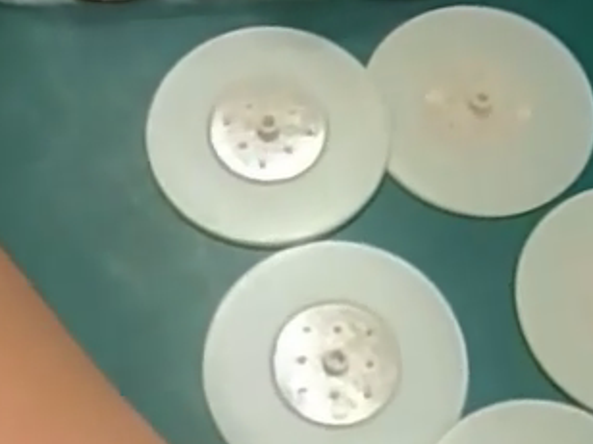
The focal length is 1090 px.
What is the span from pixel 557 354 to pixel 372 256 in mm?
71

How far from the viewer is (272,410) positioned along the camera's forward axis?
35.6 cm

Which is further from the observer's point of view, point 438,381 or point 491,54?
point 491,54

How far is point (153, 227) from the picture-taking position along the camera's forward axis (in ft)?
1.26

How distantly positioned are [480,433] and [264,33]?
166 millimetres

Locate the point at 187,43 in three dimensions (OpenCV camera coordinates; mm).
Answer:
(-41, -67, 410)

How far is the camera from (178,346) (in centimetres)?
36.3

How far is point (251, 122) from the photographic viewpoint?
39.1 cm

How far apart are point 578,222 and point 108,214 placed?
167mm

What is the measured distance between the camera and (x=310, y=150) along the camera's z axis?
39.2 cm

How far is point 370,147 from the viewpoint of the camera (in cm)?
39.5

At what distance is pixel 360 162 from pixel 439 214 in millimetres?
34

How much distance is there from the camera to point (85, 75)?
0.40 meters

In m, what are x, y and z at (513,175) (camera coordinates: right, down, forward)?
(0.078, -0.017, 0.391)

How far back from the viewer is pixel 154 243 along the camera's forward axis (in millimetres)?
382

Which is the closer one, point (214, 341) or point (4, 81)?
point (214, 341)

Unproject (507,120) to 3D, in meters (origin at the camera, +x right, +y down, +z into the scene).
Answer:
(0.078, -0.038, 0.398)

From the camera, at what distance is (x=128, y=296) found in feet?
1.22

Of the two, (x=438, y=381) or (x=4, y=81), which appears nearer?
(x=438, y=381)

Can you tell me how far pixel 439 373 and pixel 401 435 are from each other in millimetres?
25

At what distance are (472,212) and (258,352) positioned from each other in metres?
0.09
